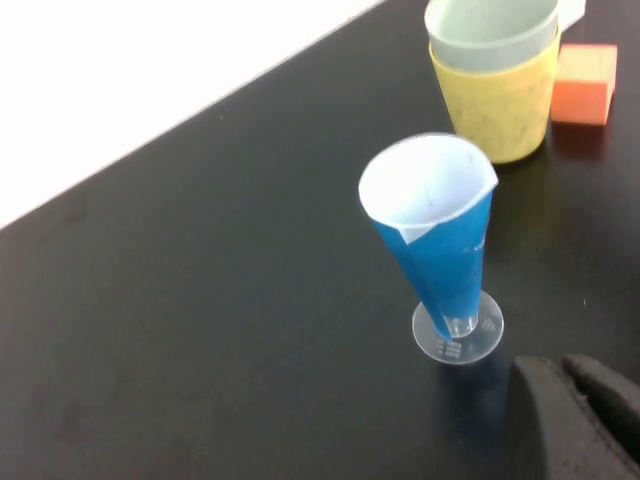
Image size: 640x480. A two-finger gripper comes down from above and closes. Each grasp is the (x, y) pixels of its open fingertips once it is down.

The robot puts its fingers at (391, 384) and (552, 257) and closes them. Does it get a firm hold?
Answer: No

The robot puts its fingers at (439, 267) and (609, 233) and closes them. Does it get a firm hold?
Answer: No

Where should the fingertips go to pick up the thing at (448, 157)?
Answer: [[351, 239], [521, 203]]

